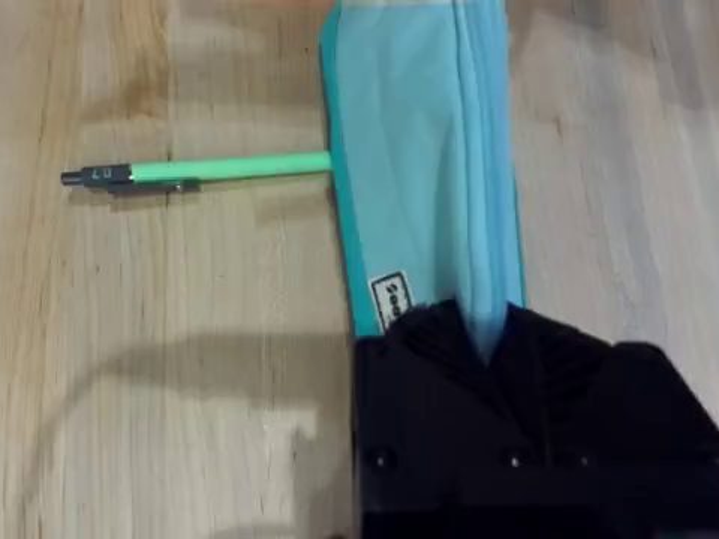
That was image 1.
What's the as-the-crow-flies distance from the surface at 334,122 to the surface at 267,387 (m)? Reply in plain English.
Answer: They're about 0.134 m apart.
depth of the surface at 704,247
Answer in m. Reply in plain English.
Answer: Close to 0.293 m.
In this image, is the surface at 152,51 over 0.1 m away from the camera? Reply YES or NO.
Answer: YES.
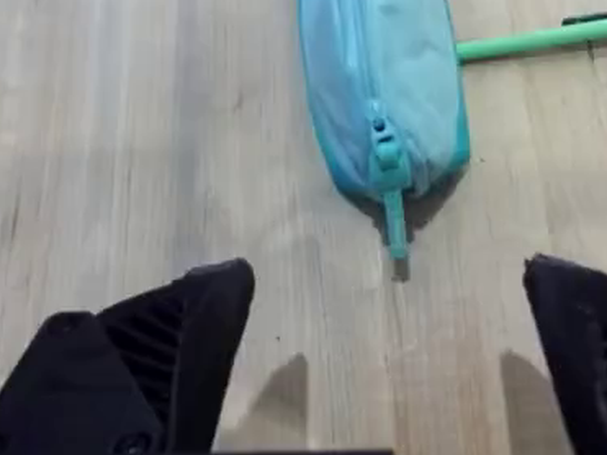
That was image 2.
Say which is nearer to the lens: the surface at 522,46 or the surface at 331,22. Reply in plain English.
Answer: the surface at 331,22
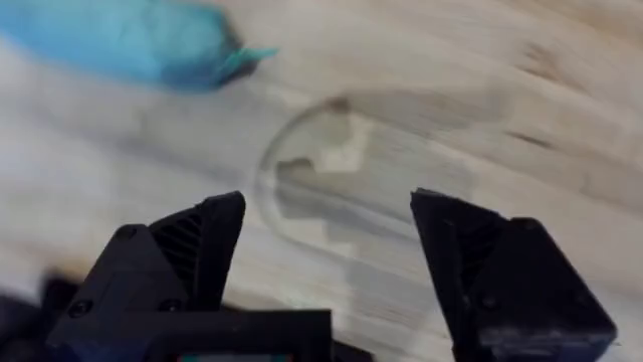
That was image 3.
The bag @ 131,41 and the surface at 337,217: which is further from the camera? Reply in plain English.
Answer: It would be the surface at 337,217.
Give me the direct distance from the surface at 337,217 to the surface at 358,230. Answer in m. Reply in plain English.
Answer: ~0.026 m
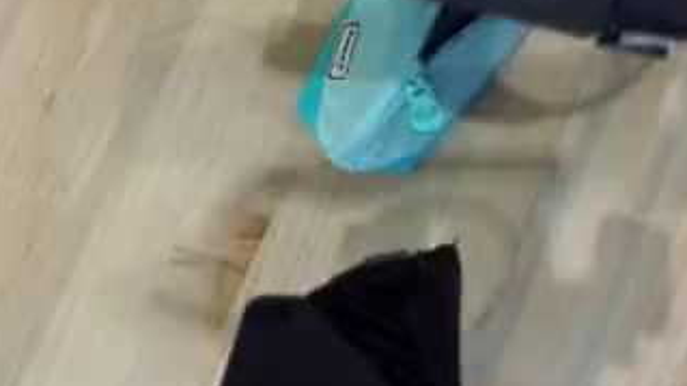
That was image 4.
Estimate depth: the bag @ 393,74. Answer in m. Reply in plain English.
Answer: About 0.394 m.
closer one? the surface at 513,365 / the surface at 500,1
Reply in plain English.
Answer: The surface at 500,1, by the look of it.
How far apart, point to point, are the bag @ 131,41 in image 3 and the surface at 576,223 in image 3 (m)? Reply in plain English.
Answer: The distance is about 0.442 m.
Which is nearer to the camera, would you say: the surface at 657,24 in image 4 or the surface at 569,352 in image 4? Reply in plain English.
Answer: Closer: the surface at 657,24 in image 4
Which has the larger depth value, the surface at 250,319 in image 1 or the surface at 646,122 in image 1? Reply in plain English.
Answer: Looks like the surface at 646,122 in image 1.
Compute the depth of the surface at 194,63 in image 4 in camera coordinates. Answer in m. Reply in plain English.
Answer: 0.488 m from the camera.
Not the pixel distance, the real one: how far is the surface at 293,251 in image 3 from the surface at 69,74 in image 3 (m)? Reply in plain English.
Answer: Approximately 0.283 m.
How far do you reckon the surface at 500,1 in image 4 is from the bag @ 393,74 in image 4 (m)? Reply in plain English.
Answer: Around 0.210 m, point to point.
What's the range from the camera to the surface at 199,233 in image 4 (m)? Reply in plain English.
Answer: It's 0.482 m away.
